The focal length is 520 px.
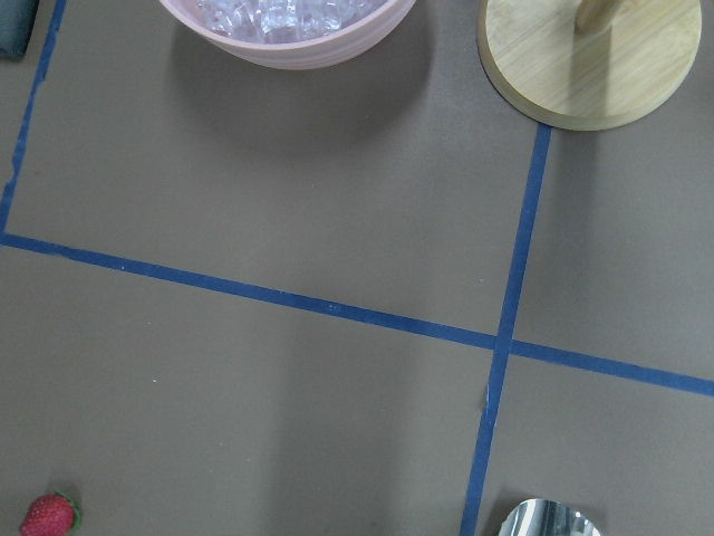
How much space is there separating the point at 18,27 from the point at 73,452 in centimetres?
34.5

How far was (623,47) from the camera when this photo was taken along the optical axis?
358 millimetres

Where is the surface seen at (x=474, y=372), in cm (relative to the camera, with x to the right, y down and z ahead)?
(8.1, 7.4, 36.1)

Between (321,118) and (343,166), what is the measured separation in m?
0.041

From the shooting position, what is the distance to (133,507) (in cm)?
37.9

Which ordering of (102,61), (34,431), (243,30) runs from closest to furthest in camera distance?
(243,30), (34,431), (102,61)

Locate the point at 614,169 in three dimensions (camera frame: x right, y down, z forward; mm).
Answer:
(180, -69, 364)

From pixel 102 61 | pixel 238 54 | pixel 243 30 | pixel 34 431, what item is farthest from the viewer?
pixel 102 61

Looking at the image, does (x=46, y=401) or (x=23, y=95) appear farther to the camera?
(x=23, y=95)

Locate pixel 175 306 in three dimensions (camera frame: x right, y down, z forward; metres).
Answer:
(-0.139, 0.030, 0.391)

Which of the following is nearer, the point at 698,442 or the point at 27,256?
the point at 698,442

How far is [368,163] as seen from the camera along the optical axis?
38.5cm

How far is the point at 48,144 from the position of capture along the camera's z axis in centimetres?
41.8

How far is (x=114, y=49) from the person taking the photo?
1.378 feet

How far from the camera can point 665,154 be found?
0.361 meters

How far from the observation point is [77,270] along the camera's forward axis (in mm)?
404

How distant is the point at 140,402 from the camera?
1.270ft

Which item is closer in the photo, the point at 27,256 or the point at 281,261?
the point at 281,261

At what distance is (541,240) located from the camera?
36.5cm

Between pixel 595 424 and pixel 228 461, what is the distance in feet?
0.847

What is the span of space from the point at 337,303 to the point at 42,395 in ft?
0.787

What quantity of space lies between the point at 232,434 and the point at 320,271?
135 mm

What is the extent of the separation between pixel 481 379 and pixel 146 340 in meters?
0.249
